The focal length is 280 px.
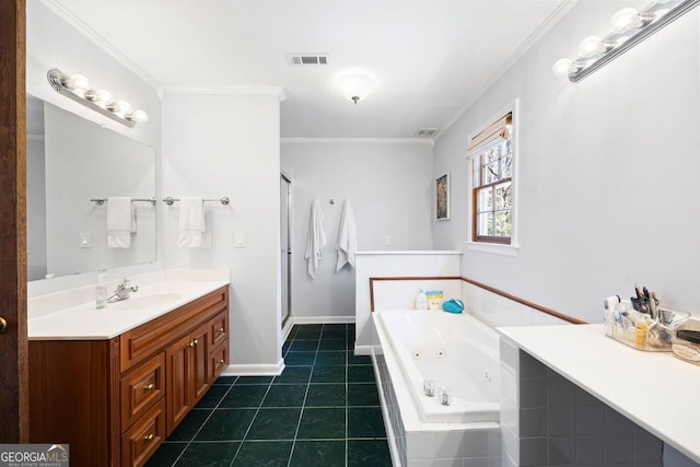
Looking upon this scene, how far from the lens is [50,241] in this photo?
4.82 ft

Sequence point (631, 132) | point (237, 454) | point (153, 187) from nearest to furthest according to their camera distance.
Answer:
point (631, 132), point (237, 454), point (153, 187)

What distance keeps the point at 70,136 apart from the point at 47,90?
23cm

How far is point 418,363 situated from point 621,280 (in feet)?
4.87

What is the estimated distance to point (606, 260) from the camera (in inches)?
49.4

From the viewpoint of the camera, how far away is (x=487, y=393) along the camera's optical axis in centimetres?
183

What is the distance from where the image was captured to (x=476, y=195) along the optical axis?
2.57 m

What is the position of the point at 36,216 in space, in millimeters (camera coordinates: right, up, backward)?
(-1582, 88, -1403)

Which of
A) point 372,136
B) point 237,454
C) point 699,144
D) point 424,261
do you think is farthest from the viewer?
point 372,136

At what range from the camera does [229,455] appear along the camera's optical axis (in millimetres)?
1560

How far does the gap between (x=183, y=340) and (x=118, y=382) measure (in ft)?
1.62

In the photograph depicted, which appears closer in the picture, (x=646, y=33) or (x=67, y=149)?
(x=646, y=33)

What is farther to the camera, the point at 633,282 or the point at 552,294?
the point at 552,294

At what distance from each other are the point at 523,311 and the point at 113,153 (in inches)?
115

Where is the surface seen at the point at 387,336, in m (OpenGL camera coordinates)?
(0.28, -0.76, -2.06)

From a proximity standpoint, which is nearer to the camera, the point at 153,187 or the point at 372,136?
the point at 153,187

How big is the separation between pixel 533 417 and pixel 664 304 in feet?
2.16

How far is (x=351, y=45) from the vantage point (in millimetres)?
1769

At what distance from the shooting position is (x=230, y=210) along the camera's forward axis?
2.37 meters

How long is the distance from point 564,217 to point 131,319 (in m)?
2.28

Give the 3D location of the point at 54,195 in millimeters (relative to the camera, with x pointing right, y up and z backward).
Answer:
(-1584, 205, -1488)

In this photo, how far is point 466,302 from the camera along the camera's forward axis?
2611 millimetres

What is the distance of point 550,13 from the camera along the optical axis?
150 centimetres
